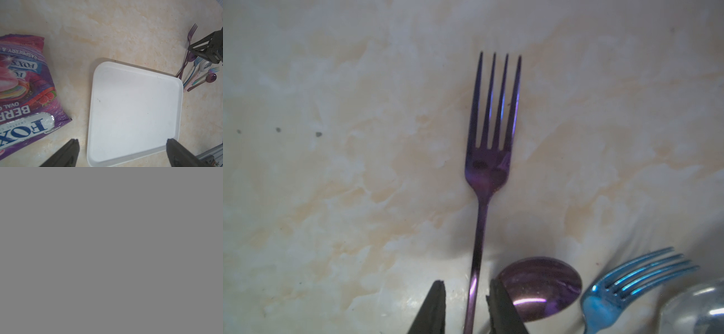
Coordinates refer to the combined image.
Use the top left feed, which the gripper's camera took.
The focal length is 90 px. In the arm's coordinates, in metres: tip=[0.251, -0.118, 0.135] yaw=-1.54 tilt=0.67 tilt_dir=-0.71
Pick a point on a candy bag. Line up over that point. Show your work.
Candy bag: pixel (11, 86)
Spot straight below the gripper: (92, 113)
Offset right in the image ≈ -0.114 m
Offset up in the image ≈ 0.053 m
Image right, in the arm's axes = (cos(yaw), sin(yaw)) = (cos(-1.54), sin(-1.54)) = (0.031, -1.000)
Image up, in the arm's axes = (-sin(yaw), cos(yaw)) = (1.000, 0.031)
Move = offset right × image right + offset up × image up = -0.114 × (0.031, -1.000) + 0.053 × (1.000, 0.031) = (0.049, 0.116) m
Goal = tip + move = (0.251, -0.118) + (0.049, 0.116) = (0.300, -0.002) m
Length of the move = √(0.049² + 0.116²) = 0.126 m
Lined up already (within 0.02 m)? 0.126 ≥ 0.02, so no
